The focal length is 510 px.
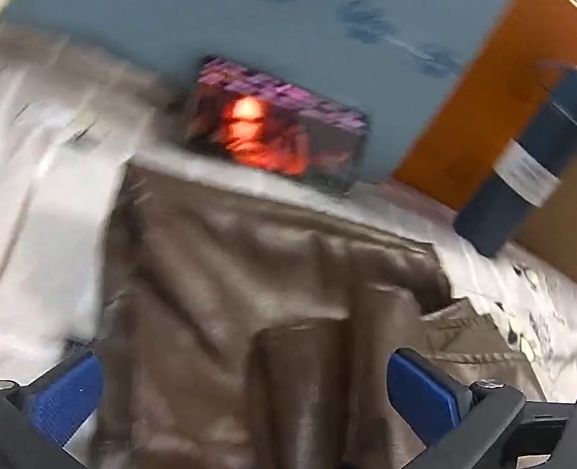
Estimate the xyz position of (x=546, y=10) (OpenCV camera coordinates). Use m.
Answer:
(0.278, -0.236, 0.450)

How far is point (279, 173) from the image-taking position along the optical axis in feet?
1.296

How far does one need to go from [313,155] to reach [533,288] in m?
0.269

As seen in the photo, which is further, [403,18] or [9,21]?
[403,18]

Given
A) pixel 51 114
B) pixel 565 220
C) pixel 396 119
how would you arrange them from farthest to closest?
pixel 565 220 → pixel 396 119 → pixel 51 114

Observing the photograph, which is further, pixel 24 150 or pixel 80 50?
pixel 80 50

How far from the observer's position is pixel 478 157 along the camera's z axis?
55.1 cm

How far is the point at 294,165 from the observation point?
401 millimetres

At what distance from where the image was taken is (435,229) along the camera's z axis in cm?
48.1

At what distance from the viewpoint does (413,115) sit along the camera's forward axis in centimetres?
46.7

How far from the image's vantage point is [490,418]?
8.5cm

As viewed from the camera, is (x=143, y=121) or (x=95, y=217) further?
(x=143, y=121)

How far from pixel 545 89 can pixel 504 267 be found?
0.206m

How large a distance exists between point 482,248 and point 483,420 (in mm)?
461

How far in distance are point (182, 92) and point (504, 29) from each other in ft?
1.124

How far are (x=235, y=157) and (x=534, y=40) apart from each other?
355 millimetres

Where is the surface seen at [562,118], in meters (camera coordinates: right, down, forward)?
(0.274, -0.114, 0.440)

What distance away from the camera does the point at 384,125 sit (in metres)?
0.463

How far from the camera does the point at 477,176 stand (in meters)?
0.563

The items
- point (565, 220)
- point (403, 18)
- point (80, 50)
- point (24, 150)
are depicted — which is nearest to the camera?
point (24, 150)

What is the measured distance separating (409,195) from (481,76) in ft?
0.506

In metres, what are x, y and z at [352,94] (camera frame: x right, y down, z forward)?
(0.057, -0.122, 0.429)

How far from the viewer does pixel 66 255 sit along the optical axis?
20.3 cm
